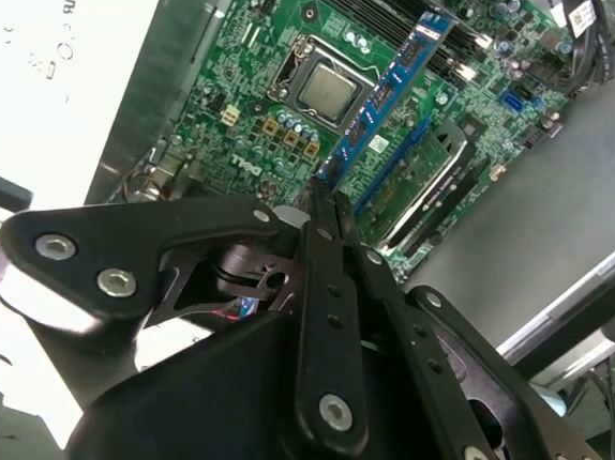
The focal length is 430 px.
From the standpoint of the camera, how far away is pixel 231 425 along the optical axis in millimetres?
63

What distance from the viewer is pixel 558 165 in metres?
0.30

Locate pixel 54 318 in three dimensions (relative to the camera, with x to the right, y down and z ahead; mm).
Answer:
(-42, 15, 68)

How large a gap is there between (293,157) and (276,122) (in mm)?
33

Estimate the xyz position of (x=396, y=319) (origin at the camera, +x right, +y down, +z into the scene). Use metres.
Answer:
(0.021, 0.021, 0.100)

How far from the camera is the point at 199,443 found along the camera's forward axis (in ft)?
0.19

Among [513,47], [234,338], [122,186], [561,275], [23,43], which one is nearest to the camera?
[234,338]

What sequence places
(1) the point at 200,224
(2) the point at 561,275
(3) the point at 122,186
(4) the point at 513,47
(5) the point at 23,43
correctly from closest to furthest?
(1) the point at 200,224 → (5) the point at 23,43 → (2) the point at 561,275 → (3) the point at 122,186 → (4) the point at 513,47

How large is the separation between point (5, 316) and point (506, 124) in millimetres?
340

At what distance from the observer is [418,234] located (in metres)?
0.37

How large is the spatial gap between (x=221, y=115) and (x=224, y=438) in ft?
0.97

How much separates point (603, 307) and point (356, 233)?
0.508ft

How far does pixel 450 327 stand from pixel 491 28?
25.7cm

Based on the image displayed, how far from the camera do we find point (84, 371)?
68mm

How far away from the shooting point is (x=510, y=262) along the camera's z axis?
30.0cm

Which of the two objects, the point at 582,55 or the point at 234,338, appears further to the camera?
the point at 582,55

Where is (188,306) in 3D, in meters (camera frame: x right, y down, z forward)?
(-0.030, 0.019, 0.106)

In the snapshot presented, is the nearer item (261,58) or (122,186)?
(122,186)

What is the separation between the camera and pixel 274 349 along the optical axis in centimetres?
8.1

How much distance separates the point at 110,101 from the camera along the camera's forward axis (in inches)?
7.04

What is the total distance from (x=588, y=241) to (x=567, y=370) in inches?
12.75

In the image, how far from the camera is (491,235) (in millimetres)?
331
